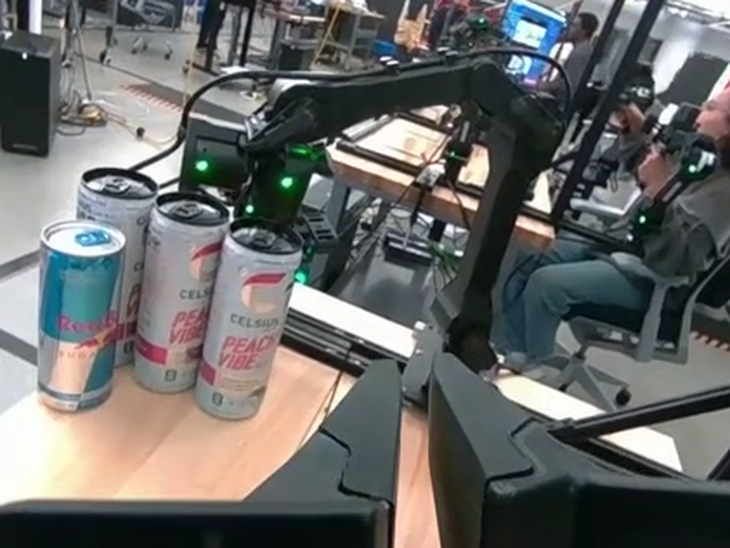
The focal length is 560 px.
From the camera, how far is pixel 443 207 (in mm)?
1726

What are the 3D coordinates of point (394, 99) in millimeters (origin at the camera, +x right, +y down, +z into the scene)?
(29, -172, 562)

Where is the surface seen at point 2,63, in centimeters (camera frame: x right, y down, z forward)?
(-192.3, -111.6, 292.4)

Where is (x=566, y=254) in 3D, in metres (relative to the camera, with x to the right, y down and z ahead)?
(0.731, -0.071, 2.070)

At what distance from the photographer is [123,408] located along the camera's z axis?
0.424 metres

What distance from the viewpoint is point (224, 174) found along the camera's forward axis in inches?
21.73

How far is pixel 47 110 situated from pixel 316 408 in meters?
3.242

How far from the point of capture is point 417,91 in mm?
564

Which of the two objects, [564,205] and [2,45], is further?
[2,45]

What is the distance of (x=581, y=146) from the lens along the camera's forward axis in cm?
172.1

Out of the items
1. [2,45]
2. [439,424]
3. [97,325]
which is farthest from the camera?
[2,45]

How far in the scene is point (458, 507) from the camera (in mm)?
75

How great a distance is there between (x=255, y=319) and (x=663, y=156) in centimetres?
188.3

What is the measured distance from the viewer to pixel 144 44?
18.289 ft

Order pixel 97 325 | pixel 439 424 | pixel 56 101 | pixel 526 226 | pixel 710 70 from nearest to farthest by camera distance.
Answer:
pixel 439 424
pixel 97 325
pixel 526 226
pixel 56 101
pixel 710 70

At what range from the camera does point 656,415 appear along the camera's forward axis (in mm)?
688

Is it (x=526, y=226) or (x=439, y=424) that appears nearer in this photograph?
(x=439, y=424)

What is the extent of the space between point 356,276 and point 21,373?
1.468 m

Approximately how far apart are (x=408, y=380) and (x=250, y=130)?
492mm

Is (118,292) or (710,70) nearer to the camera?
(118,292)

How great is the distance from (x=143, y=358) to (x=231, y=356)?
0.077 meters

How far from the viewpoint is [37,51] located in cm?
295.9

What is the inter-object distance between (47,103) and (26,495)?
10.776 feet
